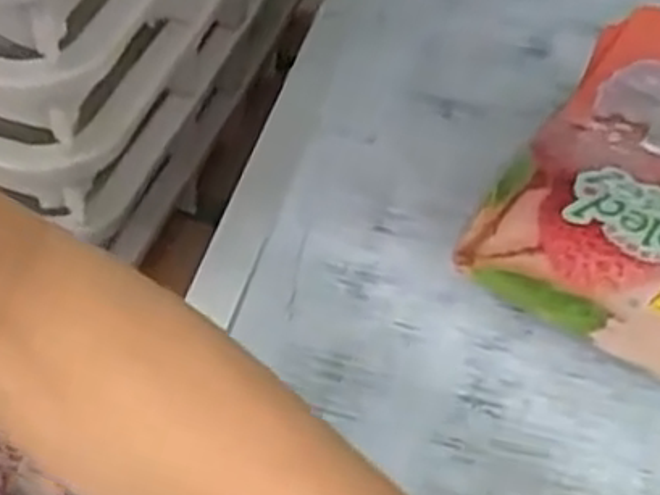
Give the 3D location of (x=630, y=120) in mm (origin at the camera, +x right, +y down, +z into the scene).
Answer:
(164, -70, 563)

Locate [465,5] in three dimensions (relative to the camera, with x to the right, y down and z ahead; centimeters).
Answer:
(8.7, -15.7, 65.7)

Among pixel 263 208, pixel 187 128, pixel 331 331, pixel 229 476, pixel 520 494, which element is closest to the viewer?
pixel 229 476

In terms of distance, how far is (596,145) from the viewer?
21.12 inches

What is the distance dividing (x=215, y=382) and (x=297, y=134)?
11.15 inches

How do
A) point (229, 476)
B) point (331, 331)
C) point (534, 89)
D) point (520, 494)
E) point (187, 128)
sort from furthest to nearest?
point (187, 128)
point (534, 89)
point (331, 331)
point (520, 494)
point (229, 476)

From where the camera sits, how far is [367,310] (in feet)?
1.576

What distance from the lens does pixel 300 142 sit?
1.819 ft

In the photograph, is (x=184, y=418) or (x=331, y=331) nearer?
(x=184, y=418)

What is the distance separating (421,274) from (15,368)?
0.798 ft

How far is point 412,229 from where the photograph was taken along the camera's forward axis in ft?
1.693

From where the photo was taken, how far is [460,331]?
0.474 m

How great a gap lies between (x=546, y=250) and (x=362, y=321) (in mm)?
93

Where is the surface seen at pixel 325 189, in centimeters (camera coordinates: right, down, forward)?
(-0.3, -3.1, 53.2)

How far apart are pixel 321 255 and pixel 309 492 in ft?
0.750

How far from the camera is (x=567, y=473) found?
425 mm

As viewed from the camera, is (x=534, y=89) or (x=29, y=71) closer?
(x=29, y=71)

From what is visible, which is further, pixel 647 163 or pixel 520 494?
pixel 647 163

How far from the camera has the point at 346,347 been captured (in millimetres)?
464

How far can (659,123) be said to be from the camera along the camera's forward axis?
55.9cm

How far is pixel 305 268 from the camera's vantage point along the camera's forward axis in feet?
1.627

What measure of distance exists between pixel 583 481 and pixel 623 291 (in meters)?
0.093

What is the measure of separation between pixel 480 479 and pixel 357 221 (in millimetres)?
152
